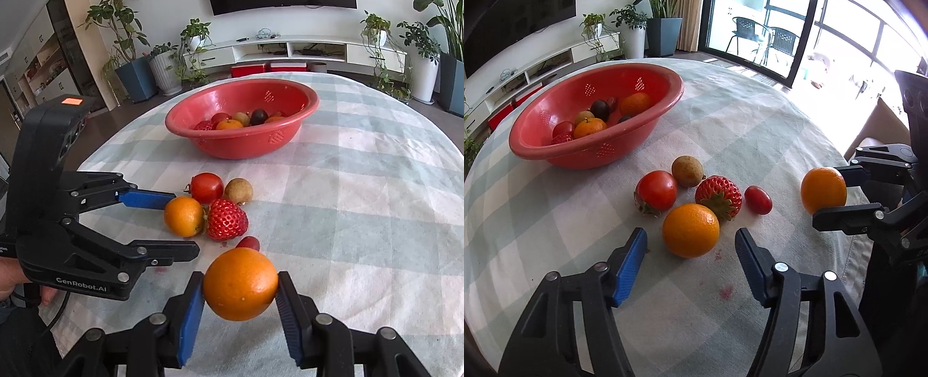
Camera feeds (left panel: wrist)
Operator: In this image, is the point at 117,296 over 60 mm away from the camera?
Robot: Yes
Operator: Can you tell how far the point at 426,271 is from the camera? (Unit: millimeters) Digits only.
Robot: 119
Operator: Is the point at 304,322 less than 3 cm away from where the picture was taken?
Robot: No
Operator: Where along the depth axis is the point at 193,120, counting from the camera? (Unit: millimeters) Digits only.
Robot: 313
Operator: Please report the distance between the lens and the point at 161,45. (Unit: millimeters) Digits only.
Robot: 2047
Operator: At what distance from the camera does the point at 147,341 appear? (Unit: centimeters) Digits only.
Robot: 5.7
